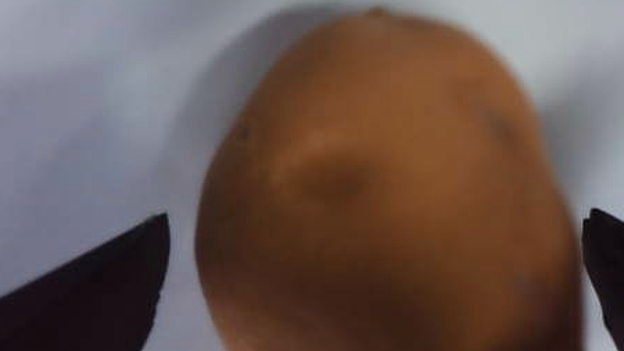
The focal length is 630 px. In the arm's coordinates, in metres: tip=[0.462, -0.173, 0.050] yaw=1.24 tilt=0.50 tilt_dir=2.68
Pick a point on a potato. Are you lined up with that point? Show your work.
Potato: pixel (390, 232)
Spot straight below the gripper: (379, 233)
Offset right in the image ≈ 0.001 m
Offset up in the image ≈ 0.001 m
Image right, in the arm's axes = (cos(yaw), sin(yaw)) = (cos(1.24), sin(1.24)) = (0.325, 0.946)
Image up, in the arm's axes = (-sin(yaw), cos(yaw)) = (-0.946, 0.325)
Move = offset right · image right + offset up · image up = 0.001 · (0.325, 0.946) + 0.001 · (-0.946, 0.325) = (-0.001, 0.001) m
Target = tip + move = (0.462, -0.173) + (-0.001, 0.001) = (0.461, -0.172) m
Distance to move = √((-0.001)² + 0.001²) = 0.001 m
Lined up (within 0.02 m)? 0.001 < 0.02, so yes
